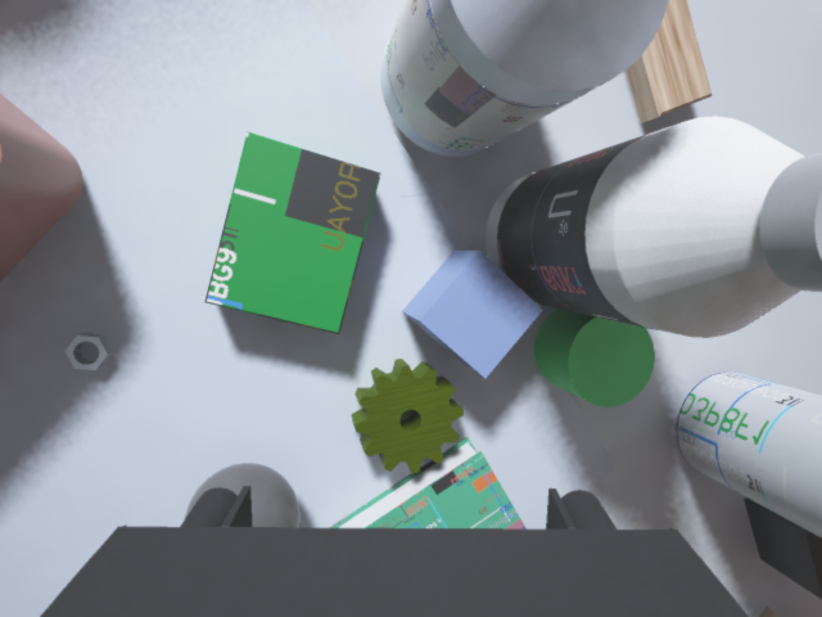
**Question:** whats the distance to the cylinder located at (595, 357) from the gripper fingers
[metres]
**Answer:** 0.111

**Question:** whats the distance to the block located at (669, 67) from the gripper fingers
[metres]
**Answer:** 0.214

**Question:** whats the distance to the bottle located at (667, 229) from the gripper fingers
[metres]
**Answer:** 0.102

**Question:** whats the distance to the box located at (292, 234) from the gripper fingers
[metres]
**Answer:** 0.105

**Question:** whats the distance to the block located at (473, 310) from the gripper fingers
[metres]
**Answer:** 0.082

**Question:** whats the distance to the bottle located at (504, 63) from the gripper fingers
[metres]
**Answer:** 0.121

**Question:** Please report the left/right offset of the gear from the gripper. [metres]
**Answer:** right by 0.005

